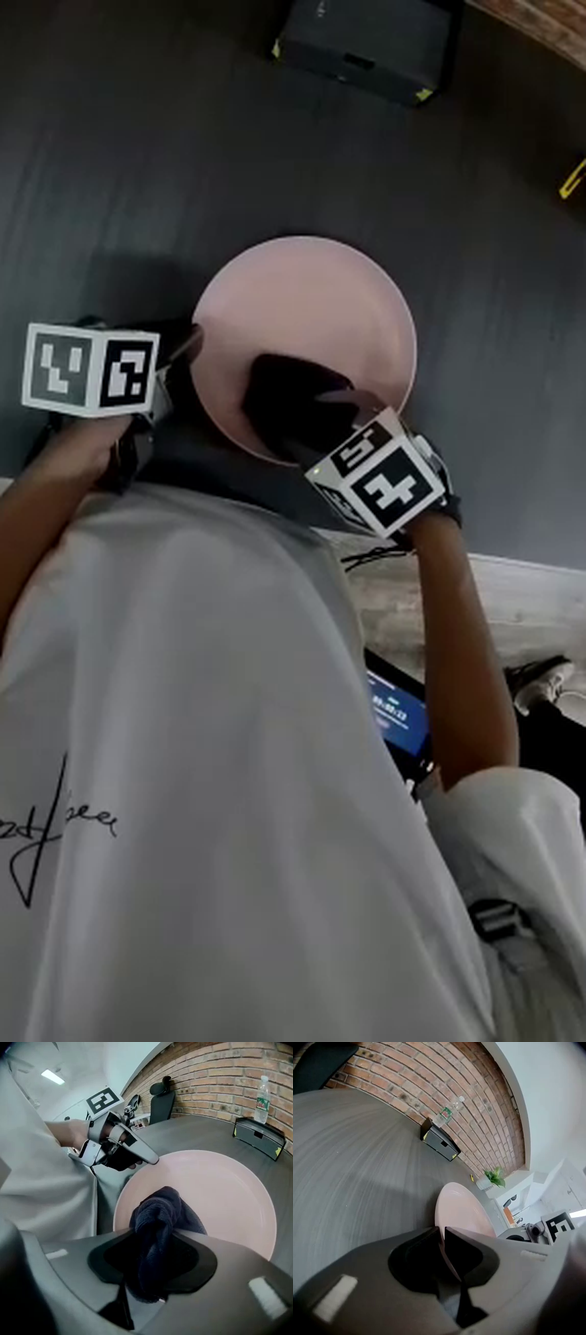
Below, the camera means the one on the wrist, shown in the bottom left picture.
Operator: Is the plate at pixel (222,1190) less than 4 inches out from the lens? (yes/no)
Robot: no
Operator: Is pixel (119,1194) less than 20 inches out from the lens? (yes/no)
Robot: yes
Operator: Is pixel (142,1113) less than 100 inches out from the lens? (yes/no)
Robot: yes
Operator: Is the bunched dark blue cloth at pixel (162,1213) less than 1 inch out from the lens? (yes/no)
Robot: no
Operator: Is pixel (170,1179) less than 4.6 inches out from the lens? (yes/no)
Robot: no
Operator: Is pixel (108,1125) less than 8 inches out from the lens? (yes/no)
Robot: yes
